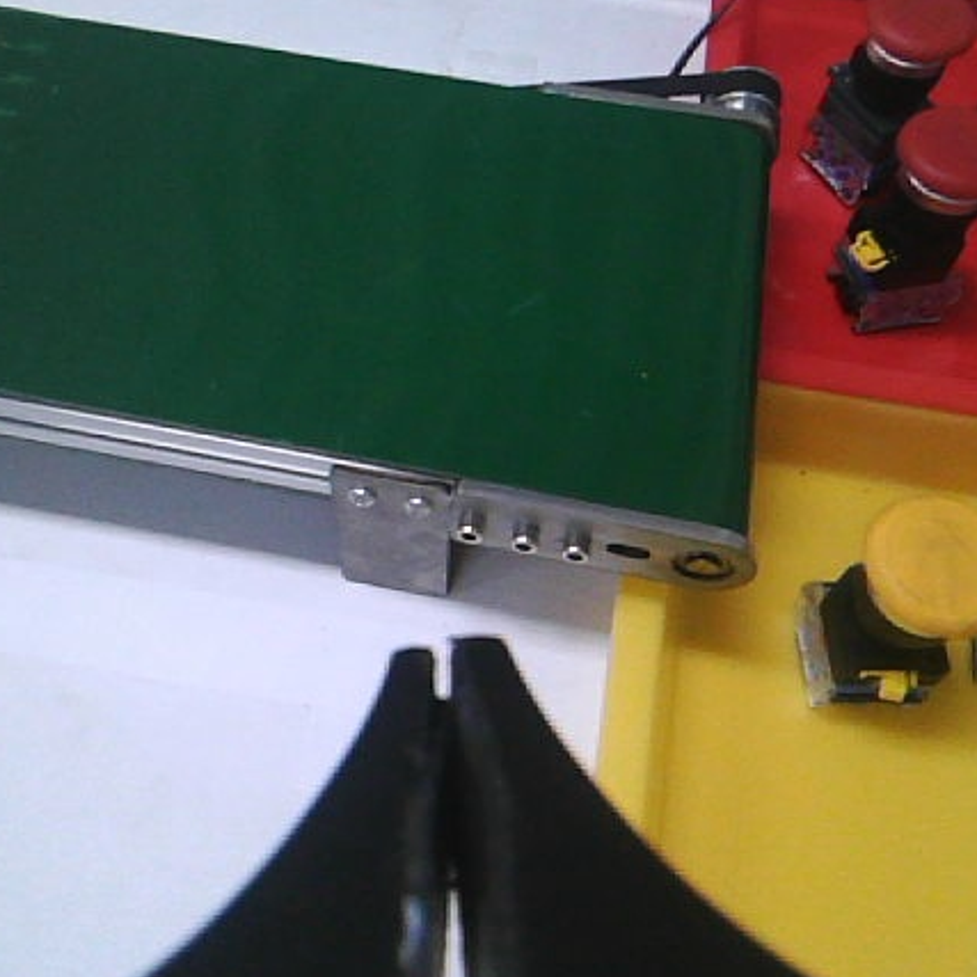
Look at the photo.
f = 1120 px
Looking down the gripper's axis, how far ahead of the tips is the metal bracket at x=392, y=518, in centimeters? Close to 18.6 centimeters.
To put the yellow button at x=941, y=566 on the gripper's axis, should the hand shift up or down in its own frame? For pointing at the yellow button at x=941, y=566, the required vertical shift in the end effector's frame is down.
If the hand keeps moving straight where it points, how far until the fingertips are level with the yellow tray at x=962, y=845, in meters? Approx. 0.158 meters.
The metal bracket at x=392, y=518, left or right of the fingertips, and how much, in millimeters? Estimate: 17 millimeters left.
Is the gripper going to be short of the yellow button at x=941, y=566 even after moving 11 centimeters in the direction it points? Yes.
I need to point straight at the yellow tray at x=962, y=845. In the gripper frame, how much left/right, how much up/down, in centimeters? In the tool frame, pointing the fingers straight at the yellow tray at x=962, y=845 calls for a shift of 14.1 centimeters right and 15.0 centimeters down.
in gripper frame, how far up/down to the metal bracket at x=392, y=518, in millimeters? The TCP, moving up or down in the tool frame to center on the metal bracket at x=392, y=518, needs to go 63 millimeters down.
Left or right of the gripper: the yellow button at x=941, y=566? I'd say right.
